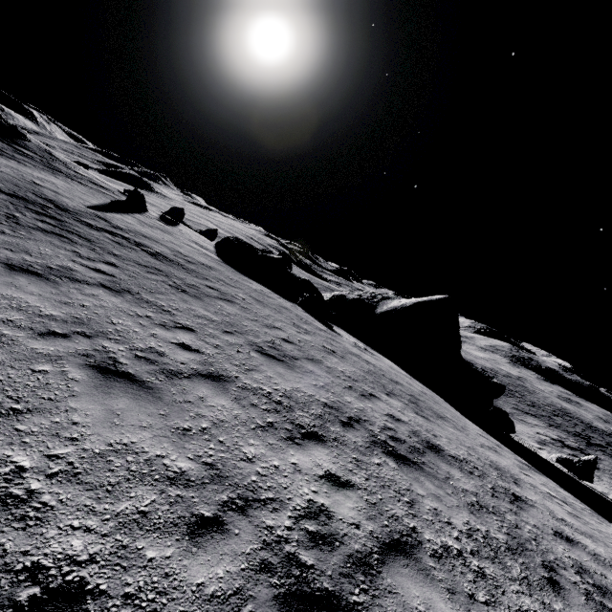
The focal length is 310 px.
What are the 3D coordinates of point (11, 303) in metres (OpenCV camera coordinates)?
(-5.21, -0.04, 5.42)

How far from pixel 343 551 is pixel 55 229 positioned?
12365 mm

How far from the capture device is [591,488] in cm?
1539

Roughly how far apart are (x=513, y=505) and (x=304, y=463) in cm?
558

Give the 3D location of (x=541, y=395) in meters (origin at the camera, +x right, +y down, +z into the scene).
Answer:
(47.25, 17.92, 61.34)

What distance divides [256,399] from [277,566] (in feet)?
10.2

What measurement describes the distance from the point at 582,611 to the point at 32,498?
24.9 feet

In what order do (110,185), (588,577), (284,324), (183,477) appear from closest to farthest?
(183,477) < (588,577) < (284,324) < (110,185)

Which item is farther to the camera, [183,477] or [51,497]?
[183,477]

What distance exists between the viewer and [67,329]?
17.8 feet

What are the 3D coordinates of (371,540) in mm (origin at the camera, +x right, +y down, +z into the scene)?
(875, 3138, 4090)

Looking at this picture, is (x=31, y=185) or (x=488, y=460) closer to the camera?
(x=488, y=460)

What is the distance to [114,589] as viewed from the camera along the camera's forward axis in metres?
2.45

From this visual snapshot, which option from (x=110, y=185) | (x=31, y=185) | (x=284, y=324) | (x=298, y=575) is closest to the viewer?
(x=298, y=575)

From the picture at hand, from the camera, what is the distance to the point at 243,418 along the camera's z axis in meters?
5.31

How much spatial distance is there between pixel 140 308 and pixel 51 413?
4231 millimetres

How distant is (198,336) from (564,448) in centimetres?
5142

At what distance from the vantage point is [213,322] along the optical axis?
352 inches

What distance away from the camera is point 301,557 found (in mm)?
3404

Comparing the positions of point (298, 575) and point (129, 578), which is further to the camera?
point (298, 575)

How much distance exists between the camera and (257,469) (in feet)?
14.2

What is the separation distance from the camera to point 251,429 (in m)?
5.12

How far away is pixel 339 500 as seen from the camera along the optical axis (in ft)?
14.9
